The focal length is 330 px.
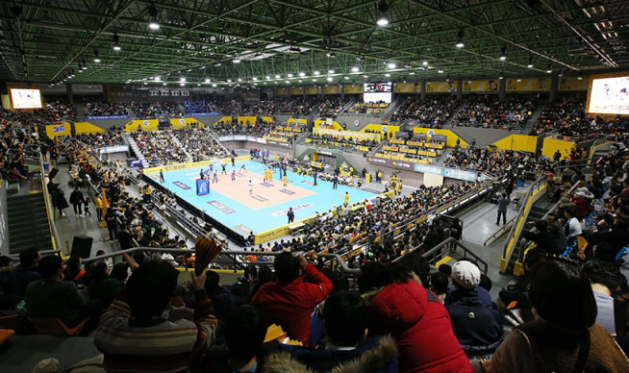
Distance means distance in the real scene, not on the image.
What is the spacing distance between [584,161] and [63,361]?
2412 centimetres

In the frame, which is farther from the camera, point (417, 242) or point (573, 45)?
point (573, 45)

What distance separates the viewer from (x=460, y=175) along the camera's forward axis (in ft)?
93.3

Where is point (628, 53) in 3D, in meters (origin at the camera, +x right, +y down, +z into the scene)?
(19.70, -8.36, 20.53)

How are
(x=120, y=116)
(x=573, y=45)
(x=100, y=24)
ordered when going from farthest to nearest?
(x=120, y=116)
(x=573, y=45)
(x=100, y=24)

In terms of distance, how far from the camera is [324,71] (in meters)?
34.8

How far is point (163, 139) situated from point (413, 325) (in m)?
50.2

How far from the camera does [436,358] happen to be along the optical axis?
2.15 metres

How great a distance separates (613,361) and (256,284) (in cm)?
376

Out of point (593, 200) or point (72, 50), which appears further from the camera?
point (72, 50)

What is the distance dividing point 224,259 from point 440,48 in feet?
61.9

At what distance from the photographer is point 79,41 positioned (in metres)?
19.3

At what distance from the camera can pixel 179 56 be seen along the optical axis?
76.7ft

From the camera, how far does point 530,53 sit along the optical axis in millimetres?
21141

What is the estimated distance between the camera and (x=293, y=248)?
13.1 metres

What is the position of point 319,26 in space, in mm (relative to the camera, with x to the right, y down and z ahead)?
(295, -8940, 18266)

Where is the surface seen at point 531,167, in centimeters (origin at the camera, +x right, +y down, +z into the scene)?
(1524, -132, 2298)

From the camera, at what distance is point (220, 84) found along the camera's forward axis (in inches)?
1900

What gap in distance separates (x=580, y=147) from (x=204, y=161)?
38645 mm

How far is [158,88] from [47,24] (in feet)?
161

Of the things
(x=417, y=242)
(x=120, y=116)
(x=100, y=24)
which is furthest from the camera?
(x=120, y=116)

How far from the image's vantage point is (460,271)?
322cm

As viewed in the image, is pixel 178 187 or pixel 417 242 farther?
pixel 178 187
